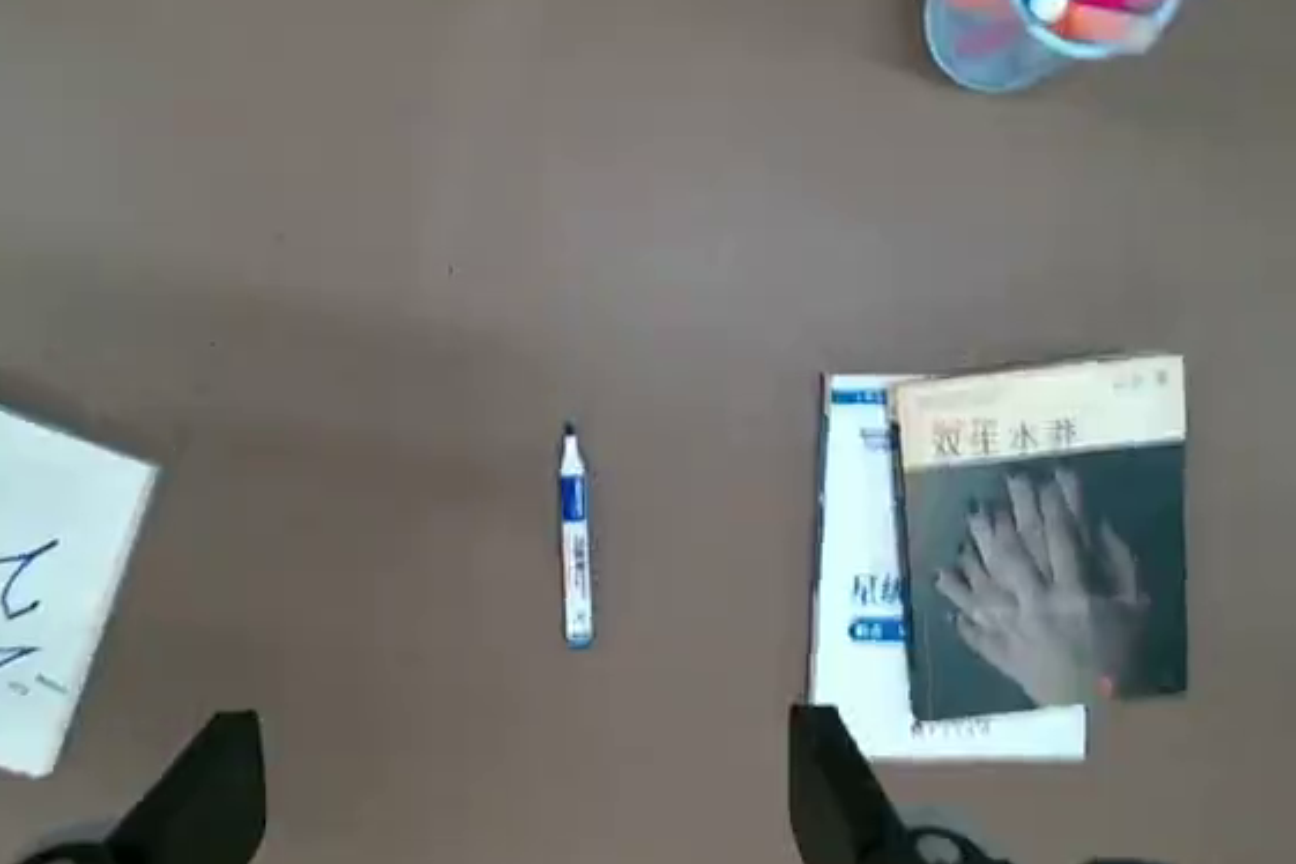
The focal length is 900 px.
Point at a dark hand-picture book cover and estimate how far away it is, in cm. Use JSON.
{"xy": [1043, 541], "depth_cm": 52.5}
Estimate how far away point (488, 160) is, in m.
0.521
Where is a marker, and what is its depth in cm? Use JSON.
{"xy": [574, 537], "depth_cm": 53.7}
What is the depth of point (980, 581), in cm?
53.0
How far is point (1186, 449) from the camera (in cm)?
54.9
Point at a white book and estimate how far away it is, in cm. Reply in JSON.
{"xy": [855, 604], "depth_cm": 54.4}
